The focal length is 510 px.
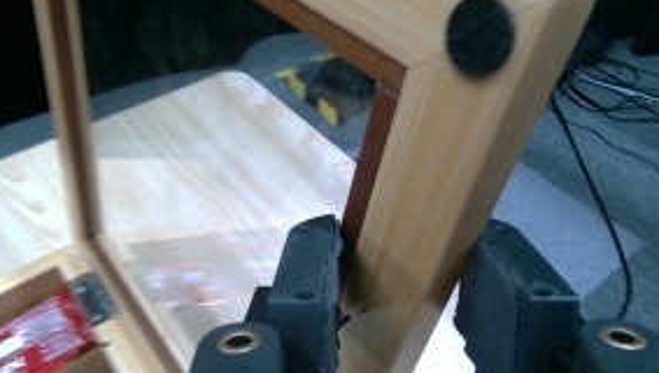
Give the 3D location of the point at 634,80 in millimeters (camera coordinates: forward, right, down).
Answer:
(1714, 1056, -366)

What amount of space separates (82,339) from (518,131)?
0.914ft

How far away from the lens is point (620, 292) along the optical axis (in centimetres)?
110.8

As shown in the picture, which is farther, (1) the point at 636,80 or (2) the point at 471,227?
(1) the point at 636,80

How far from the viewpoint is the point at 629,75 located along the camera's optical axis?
1738 mm

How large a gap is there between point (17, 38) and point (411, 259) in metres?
1.404

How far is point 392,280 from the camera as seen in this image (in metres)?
0.094

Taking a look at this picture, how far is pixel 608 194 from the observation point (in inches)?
52.45

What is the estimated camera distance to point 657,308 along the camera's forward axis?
1.079 m

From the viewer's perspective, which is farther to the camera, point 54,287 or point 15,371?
point 54,287

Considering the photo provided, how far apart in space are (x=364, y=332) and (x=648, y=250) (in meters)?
1.349

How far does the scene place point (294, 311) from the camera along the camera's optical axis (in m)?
0.071

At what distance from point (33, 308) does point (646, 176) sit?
152.6cm

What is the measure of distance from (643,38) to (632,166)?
2.250 feet

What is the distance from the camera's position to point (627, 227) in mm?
1251

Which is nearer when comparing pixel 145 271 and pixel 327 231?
pixel 327 231

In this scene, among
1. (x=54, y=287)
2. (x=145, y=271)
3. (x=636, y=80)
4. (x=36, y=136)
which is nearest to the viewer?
(x=145, y=271)

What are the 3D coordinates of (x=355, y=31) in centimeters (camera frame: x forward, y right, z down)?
(8.7, 0.4, -2.6)

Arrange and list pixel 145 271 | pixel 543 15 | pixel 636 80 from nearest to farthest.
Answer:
pixel 543 15, pixel 145 271, pixel 636 80

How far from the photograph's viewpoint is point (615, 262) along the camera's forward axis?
1.167 m

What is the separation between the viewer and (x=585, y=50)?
65.29 inches

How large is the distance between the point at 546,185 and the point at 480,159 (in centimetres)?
139.6

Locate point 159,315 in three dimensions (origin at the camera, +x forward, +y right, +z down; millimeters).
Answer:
(260, -87, 67)
